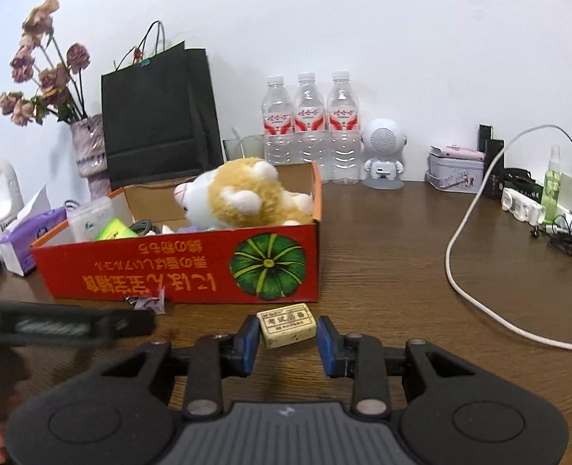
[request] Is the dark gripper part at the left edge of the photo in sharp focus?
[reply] No, the dark part at the left edge is blurry.
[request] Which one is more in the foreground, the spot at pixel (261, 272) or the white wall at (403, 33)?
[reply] Measured from the camera, the closer of the spot at pixel (261, 272) and the white wall at (403, 33) is the spot at pixel (261, 272).
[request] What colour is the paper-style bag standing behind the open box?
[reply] Black
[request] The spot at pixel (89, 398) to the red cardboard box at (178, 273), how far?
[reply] Straight-line distance, the spot at pixel (89, 398) to the red cardboard box at (178, 273): 0.184 metres.
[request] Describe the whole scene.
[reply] A brown tabletop against a pale wall holds an open box with a soft toy and other items inside. Behind the box are a black bag, water bottles and a vase of dried-looking flowers, with a white cable and small items to the right. Black gripper parts fill the bottom of the view, with a small pale object near their tips.
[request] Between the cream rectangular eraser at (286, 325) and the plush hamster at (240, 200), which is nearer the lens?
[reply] Of the plush hamster at (240, 200) and the cream rectangular eraser at (286, 325), nearest the camera position is the cream rectangular eraser.
